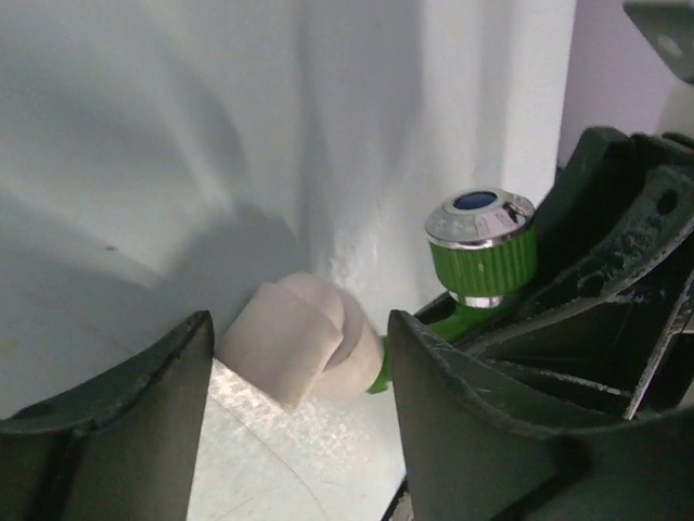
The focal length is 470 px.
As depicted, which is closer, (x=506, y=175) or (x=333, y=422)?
(x=333, y=422)

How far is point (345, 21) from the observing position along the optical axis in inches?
6.28

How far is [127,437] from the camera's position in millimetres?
71

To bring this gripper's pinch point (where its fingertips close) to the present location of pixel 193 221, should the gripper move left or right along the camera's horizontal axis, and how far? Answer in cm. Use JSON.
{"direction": "left", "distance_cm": 2.9}

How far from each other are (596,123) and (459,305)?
47.0 cm

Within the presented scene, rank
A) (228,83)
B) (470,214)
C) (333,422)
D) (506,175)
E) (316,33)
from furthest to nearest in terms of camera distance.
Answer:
(506,175) > (333,422) > (470,214) > (316,33) > (228,83)

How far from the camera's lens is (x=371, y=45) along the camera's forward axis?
0.176 metres

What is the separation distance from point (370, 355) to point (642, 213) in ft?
0.327

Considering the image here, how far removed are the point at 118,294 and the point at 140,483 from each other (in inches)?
2.13

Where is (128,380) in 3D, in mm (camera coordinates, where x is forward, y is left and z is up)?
(85, 41, -23)

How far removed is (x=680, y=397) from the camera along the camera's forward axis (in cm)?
16.7

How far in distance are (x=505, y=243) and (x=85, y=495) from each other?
0.140 m

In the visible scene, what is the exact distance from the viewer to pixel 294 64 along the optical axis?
145 mm

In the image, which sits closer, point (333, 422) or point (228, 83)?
point (228, 83)

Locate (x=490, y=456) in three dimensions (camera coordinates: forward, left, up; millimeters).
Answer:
(67, -20, -27)

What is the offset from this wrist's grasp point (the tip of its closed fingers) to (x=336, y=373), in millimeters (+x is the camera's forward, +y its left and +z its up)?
(11, -11, -21)

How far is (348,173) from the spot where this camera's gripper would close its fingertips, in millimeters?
68

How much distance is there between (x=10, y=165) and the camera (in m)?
0.087

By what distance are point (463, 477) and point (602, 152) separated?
0.153 meters

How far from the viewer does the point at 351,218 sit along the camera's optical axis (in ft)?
0.660

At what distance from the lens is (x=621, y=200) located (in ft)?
0.602

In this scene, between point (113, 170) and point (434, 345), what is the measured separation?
0.086 meters

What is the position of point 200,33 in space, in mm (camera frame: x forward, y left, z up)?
(114, 37, 57)

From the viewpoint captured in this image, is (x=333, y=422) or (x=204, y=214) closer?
(x=204, y=214)

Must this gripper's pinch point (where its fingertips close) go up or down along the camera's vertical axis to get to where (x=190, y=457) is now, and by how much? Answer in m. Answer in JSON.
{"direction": "down", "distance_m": 0.030}

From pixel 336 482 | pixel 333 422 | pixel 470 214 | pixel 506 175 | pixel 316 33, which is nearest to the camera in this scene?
pixel 316 33

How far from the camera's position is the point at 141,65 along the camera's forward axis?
104 millimetres
